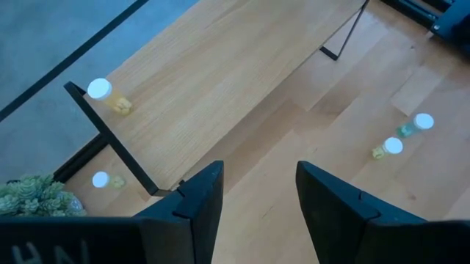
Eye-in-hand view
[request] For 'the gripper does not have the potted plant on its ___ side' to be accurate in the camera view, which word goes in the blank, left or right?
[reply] right
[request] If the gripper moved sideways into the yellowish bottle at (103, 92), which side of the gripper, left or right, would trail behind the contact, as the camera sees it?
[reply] right
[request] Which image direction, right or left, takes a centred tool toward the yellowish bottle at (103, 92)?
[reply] left
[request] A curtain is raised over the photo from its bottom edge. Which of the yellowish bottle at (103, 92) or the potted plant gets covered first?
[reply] the potted plant
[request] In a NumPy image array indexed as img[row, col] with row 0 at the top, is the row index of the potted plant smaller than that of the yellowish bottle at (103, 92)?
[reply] no
